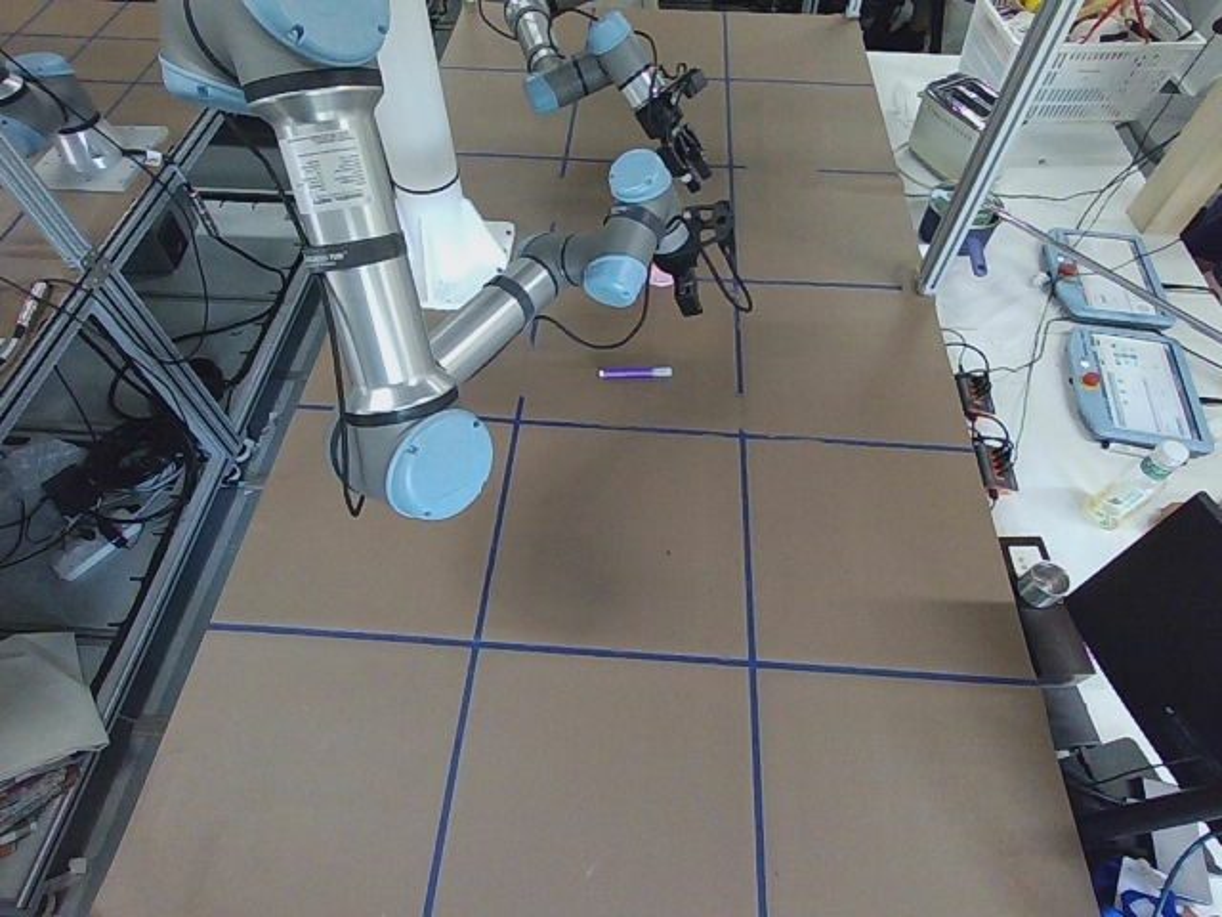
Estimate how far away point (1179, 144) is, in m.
1.603
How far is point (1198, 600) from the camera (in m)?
0.784
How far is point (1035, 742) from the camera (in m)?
0.949
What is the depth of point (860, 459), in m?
1.213
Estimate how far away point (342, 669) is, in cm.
100.4
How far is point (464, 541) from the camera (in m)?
1.120
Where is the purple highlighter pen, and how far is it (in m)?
(648, 373), 1.314 m
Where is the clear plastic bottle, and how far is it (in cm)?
(1112, 507), 121.0 cm
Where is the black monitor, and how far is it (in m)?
(1152, 610), 0.849 m
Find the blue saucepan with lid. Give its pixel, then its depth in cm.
(990, 213), 162.9 cm
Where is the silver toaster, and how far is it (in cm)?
(951, 113), 174.6 cm
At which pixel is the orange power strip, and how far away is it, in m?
(976, 392), 1.375 m
